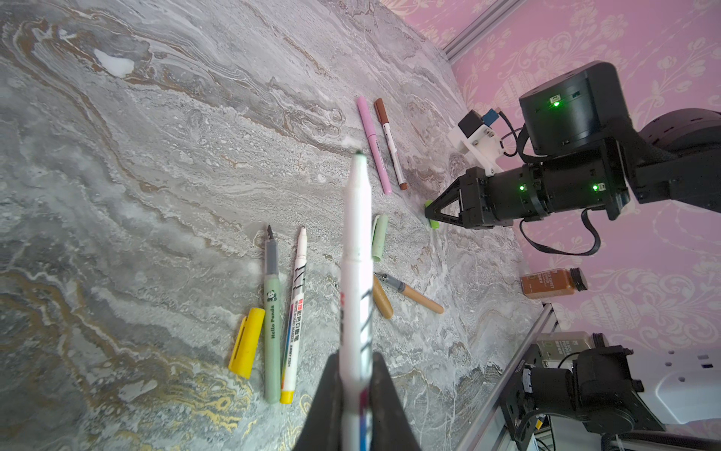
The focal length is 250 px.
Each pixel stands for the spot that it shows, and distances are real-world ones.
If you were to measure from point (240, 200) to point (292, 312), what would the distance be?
9.6 centimetres

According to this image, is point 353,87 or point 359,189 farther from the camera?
point 353,87

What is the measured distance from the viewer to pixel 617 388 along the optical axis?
0.318m

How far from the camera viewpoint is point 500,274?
0.512m

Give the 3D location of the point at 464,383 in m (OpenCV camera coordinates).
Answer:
(0.140, 0.199, 0.331)

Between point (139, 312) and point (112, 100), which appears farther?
point (112, 100)

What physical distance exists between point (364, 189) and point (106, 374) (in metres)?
0.172

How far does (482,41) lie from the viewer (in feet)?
2.387

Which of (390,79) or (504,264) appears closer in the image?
(390,79)

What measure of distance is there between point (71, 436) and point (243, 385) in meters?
0.079

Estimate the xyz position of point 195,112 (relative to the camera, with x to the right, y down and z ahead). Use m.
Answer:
(-0.135, -0.084, 0.211)

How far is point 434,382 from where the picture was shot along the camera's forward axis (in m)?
0.295

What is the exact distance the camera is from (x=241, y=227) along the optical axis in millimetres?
206

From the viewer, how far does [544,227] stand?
0.656m

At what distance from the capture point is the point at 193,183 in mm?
193

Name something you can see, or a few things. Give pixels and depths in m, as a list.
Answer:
- pale green cap [380, 235]: 0.297 m
- tan pen [417, 297]: 0.310 m
- white pen [357, 241]: 0.076 m
- tan cap [382, 299]: 0.267 m
- pale green pen [271, 312]: 0.191 m
- yellow cap [246, 341]: 0.175 m

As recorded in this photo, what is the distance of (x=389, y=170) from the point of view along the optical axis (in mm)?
371

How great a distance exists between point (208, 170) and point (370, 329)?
19.0cm
